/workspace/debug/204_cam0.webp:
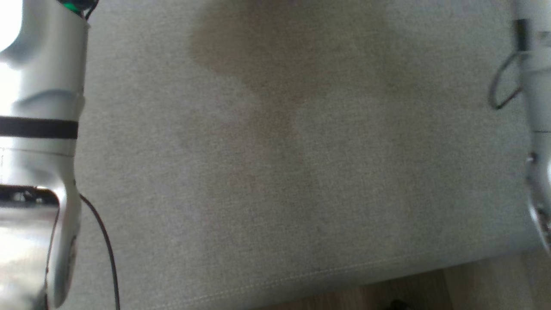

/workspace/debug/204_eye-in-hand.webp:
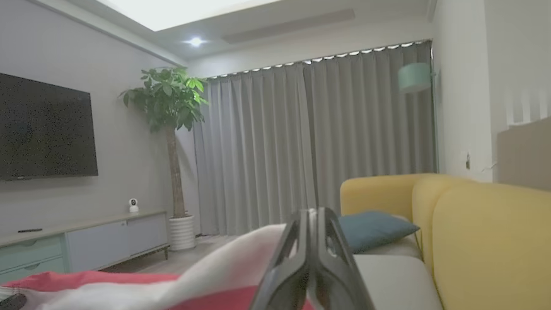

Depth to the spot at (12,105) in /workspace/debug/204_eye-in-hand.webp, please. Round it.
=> 2.3 metres
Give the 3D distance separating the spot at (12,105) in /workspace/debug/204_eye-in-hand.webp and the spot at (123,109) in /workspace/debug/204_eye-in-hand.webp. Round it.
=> 1.1 metres
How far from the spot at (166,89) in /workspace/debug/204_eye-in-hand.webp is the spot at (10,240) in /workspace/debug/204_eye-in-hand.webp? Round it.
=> 1.9 metres
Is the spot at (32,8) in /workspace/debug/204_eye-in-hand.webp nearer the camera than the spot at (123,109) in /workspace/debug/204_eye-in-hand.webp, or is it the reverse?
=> the spot at (32,8) in /workspace/debug/204_eye-in-hand.webp
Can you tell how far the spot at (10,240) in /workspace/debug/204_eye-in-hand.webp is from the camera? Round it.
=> 1.9 metres
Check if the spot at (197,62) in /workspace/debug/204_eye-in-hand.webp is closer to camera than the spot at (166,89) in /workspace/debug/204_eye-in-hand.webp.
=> no
